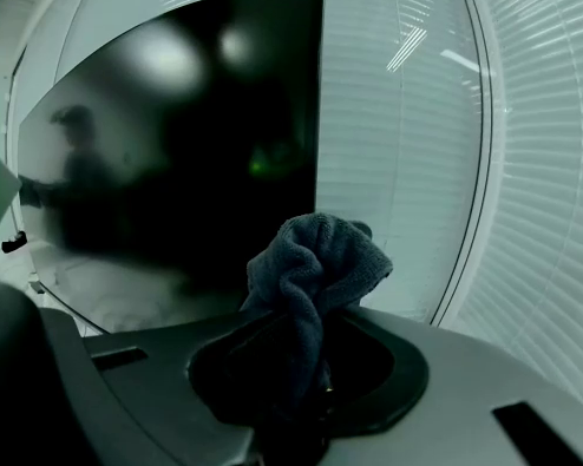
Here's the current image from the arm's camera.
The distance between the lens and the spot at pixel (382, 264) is 8.9 cm.
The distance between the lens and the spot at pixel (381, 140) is 23.7 cm.
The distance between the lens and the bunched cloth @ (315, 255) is 10.0 cm.
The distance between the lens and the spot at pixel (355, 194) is 27.6 cm.
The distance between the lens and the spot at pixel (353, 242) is 9.7 cm.
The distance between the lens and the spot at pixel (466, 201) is 24.7 cm.
